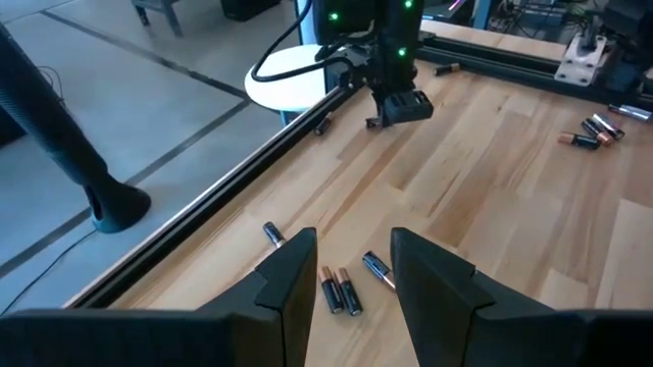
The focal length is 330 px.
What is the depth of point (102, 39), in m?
3.219
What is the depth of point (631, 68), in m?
0.474
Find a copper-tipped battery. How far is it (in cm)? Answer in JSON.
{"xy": [352, 302], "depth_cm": 32.4}
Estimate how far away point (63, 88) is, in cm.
260.6
